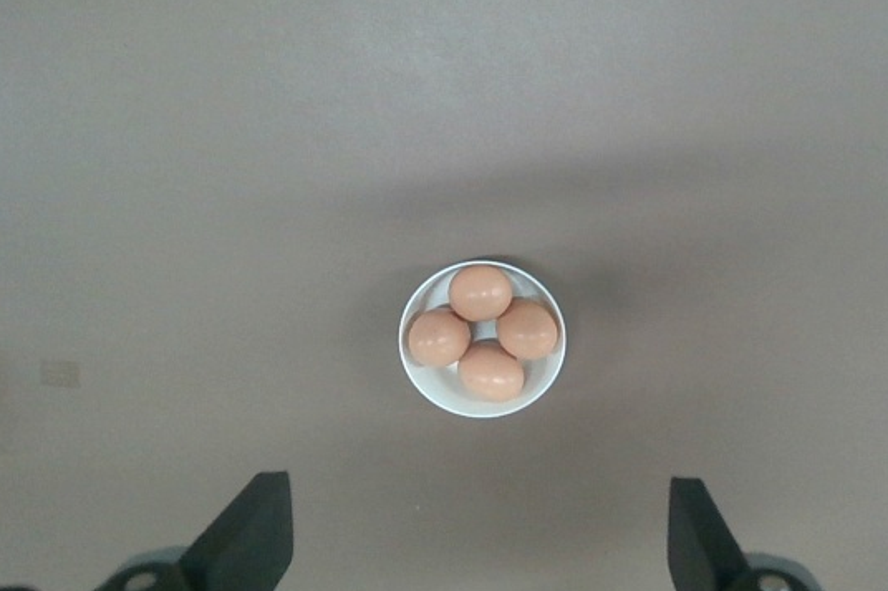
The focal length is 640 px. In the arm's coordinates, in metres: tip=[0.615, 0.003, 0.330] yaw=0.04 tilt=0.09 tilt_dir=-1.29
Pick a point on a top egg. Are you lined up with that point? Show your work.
Top egg: pixel (479, 292)
Spot straight below the gripper: (501, 247)
Gap right in the picture ≈ -0.015 m
Gap up in the picture ≈ -0.024 m
Picture right, in the arm's axes = (cos(yaw), sin(yaw)) = (cos(0.04), sin(0.04)) = (0.999, 0.040)
Picture up, in the arm's axes = (-sin(yaw), cos(yaw)) = (-0.040, 0.999)
Move = gap right × picture right + gap up × picture up = -0.015 × (0.999, 0.040) + (-0.024) × (-0.040, 0.999) = (-0.014, -0.025) m
Target = tip + move = (0.615, 0.003) + (-0.014, -0.025) = (0.601, -0.022) m
Distance to move = √((-0.014)² + (-0.025)²) = 0.029 m
Lined up (within 0.02 m)? 0.029 ≥ 0.02, so no
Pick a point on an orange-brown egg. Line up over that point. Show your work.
Orange-brown egg: pixel (489, 371)
Spot straight below the gripper: (501, 247)
Gap right in the picture ≈ -0.009 m
Gap up in the picture ≈ -0.081 m
Picture right, in the arm's axes = (cos(yaw), sin(yaw)) = (cos(0.04), sin(0.04)) = (0.999, 0.040)
Picture up, in the arm's axes = (-sin(yaw), cos(yaw)) = (-0.040, 0.999)
Move = gap right × picture right + gap up × picture up = -0.009 × (0.999, 0.040) + (-0.081) × (-0.040, 0.999) = (-0.006, -0.081) m
Target = tip + move = (0.615, 0.003) + (-0.006, -0.081) = (0.609, -0.078) m
Distance to move = √((-0.006)² + (-0.081)²) = 0.081 m
Lined up before moving (within 0.02 m)? 0.081 ≥ 0.02, so no
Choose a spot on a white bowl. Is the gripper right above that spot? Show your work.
White bowl: pixel (438, 383)
Spot straight below the gripper: (501, 247)
Gap right in the picture ≈ -0.048 m
Gap up in the picture ≈ -0.096 m
Picture right, in the arm's axes = (cos(yaw), sin(yaw)) = (cos(0.04), sin(0.04)) = (0.999, 0.040)
Picture up, in the arm's axes = (-sin(yaw), cos(yaw)) = (-0.040, 0.999)
Move = gap right × picture right + gap up × picture up = -0.048 × (0.999, 0.040) + (-0.096) × (-0.040, 0.999) = (-0.044, -0.098) m
Target = tip + move = (0.615, 0.003) + (-0.044, -0.098) = (0.571, -0.095) m
Distance to move = √((-0.044)² + (-0.098)²) = 0.107 m
Lined up (within 0.02 m)? 0.107 ≥ 0.02, so no
